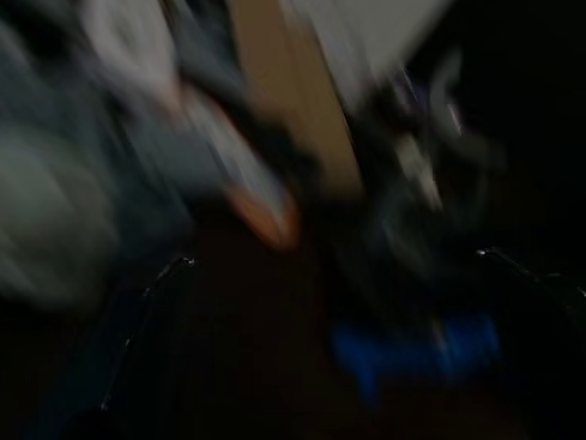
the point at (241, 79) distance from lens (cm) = 31.3
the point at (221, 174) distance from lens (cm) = 23.3
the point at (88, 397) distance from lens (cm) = 6.5
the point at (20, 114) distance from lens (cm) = 18.2
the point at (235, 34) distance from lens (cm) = 33.7
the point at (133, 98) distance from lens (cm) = 22.5
